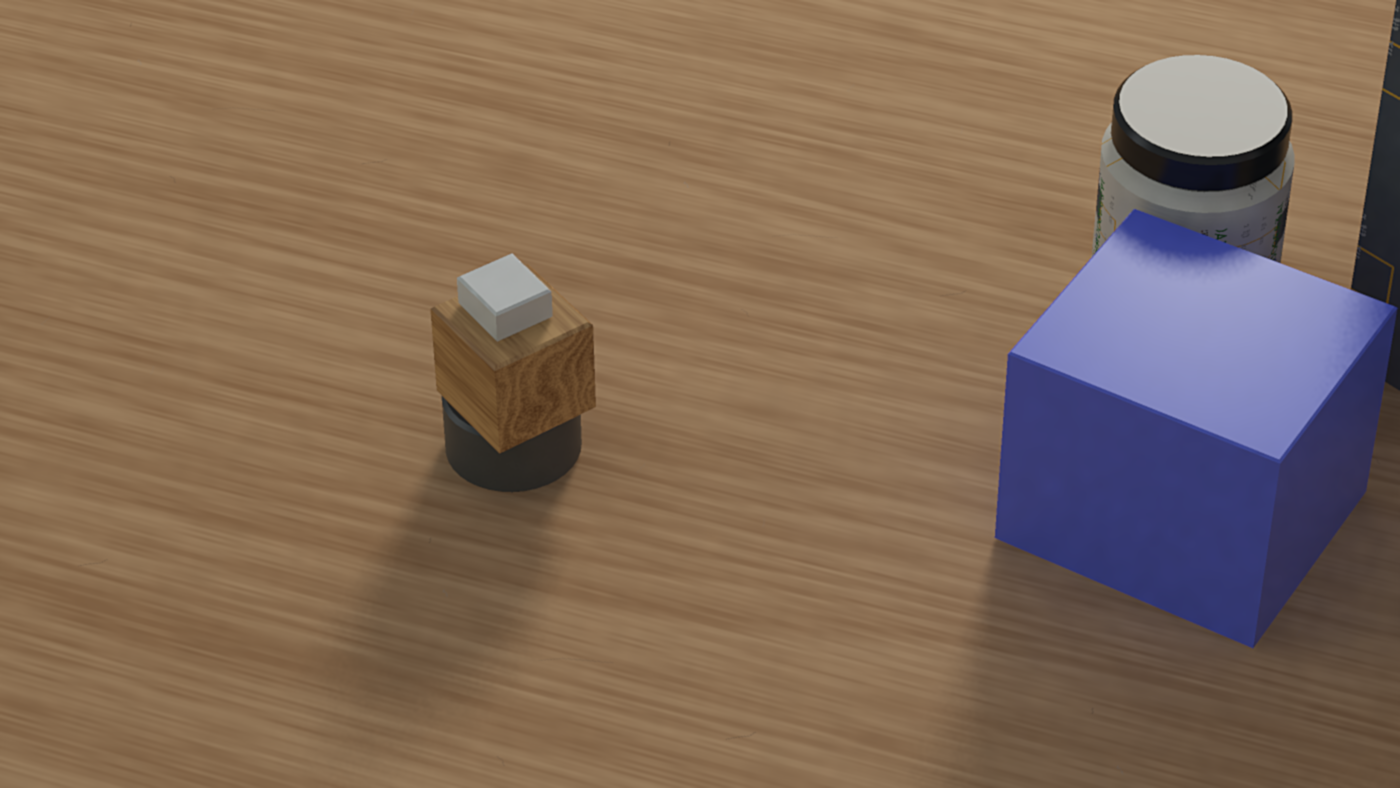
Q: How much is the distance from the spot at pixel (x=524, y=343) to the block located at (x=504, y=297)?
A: 1.6 centimetres
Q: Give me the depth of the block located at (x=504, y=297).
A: 111.6 centimetres
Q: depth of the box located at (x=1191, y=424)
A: 106.2 centimetres
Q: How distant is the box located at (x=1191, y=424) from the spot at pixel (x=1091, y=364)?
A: 4.0 centimetres
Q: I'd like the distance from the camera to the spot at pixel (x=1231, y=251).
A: 112.4 centimetres
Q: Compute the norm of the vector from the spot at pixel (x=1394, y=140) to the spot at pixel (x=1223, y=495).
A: 14.9 centimetres
